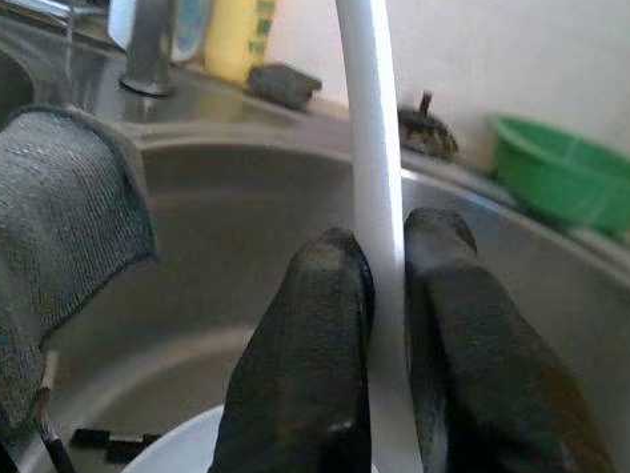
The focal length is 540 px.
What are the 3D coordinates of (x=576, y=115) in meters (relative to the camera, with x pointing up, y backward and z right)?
(0.107, -0.460, 0.230)

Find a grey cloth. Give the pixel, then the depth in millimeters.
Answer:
(28,220), 225 millimeters

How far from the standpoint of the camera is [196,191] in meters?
0.34

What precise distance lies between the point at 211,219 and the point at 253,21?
0.567 ft

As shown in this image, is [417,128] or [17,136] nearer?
[17,136]

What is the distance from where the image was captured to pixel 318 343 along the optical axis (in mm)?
63

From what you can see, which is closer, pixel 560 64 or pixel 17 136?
pixel 17 136

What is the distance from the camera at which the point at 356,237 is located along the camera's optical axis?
92 mm

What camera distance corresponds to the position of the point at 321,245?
8.3 cm

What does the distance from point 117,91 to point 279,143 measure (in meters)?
0.11

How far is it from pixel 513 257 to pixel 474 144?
126 millimetres

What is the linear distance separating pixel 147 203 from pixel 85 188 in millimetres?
35

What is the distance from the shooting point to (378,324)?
8.9cm

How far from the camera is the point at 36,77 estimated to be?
34.6 cm

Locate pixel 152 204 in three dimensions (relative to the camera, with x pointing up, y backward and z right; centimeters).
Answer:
(1.9, -31.0, -9.3)

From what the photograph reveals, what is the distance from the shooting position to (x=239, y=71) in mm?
433

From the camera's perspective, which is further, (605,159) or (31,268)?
(605,159)

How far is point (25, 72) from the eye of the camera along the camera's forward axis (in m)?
0.35
